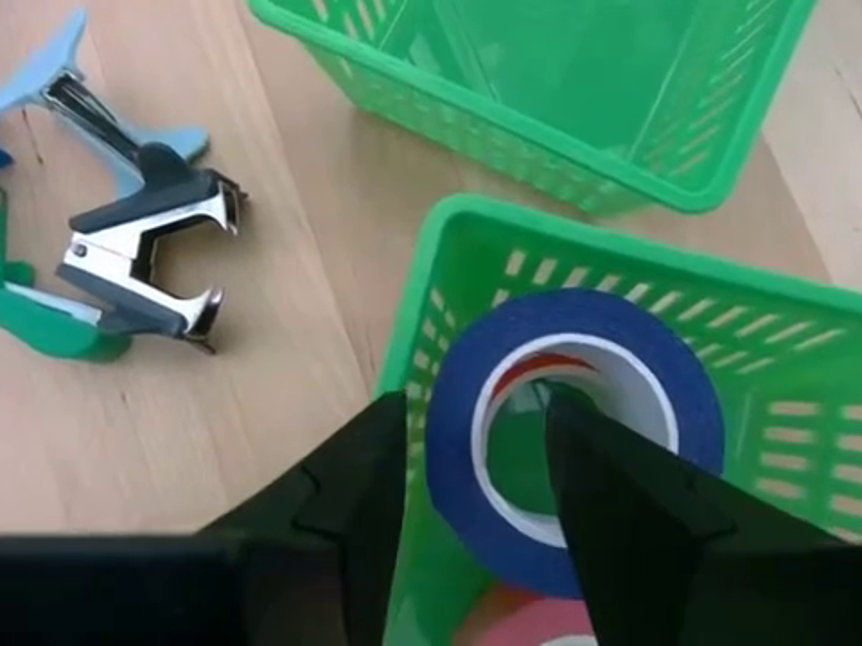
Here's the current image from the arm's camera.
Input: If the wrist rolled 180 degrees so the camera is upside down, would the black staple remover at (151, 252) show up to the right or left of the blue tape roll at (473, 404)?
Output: Right.
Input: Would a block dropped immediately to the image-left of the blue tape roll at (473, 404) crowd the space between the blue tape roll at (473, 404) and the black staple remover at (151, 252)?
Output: Yes.
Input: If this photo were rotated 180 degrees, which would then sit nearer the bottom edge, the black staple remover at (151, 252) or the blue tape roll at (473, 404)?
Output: The black staple remover.
